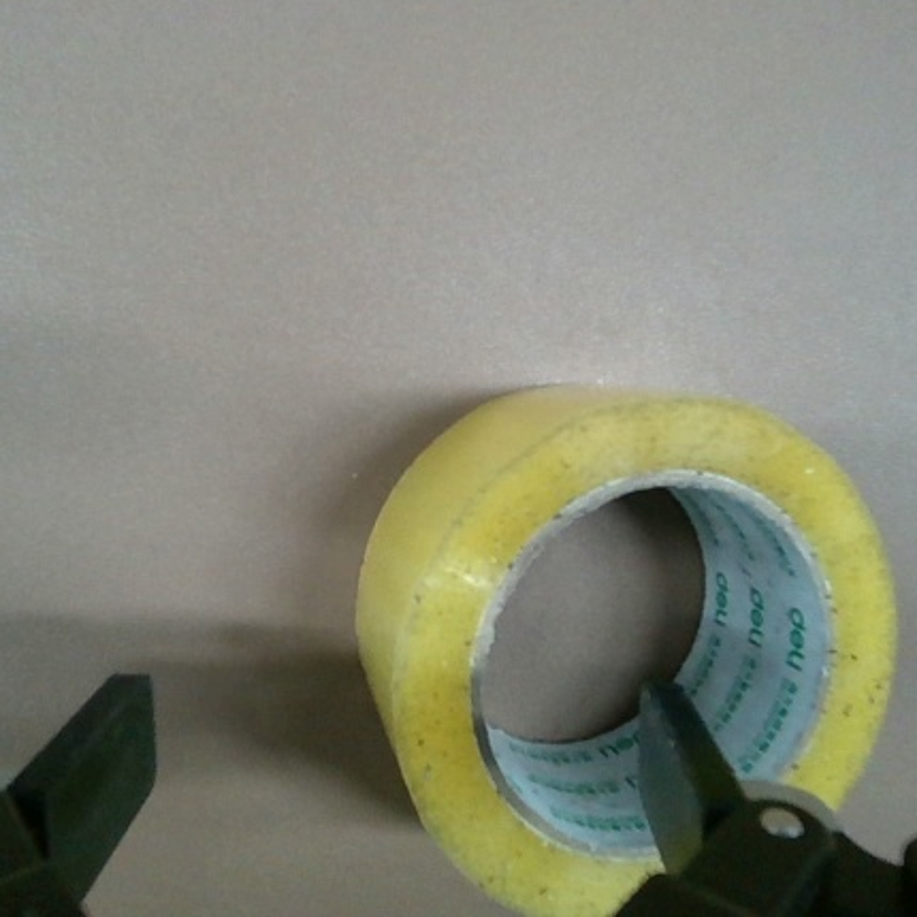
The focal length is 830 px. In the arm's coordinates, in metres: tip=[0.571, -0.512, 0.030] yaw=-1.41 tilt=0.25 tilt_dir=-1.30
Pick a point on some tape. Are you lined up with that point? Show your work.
Tape: at (787, 670)
Going straight down, the gripper lands at: (398, 726)
Offset right in the picture ≈ 0.087 m
Offset up in the picture ≈ 0.003 m
Picture right, in the arm's axes = (cos(yaw), sin(yaw)) = (cos(-1.41), sin(-1.41)) = (0.160, -0.987)
Picture up, in the arm's axes = (-sin(yaw), cos(yaw)) = (0.987, 0.160)
Move = offset right · picture right + offset up · picture up = 0.087 · (0.160, -0.987) + 0.003 · (0.987, 0.160) = (0.017, -0.085) m
New position = tip + move = (0.571, -0.512) + (0.017, -0.085) = (0.588, -0.597) m
Distance to move = √(0.017² + (-0.085)²) = 0.087 m
Lined up (within 0.02 m)? 0.087 ≥ 0.02, so no
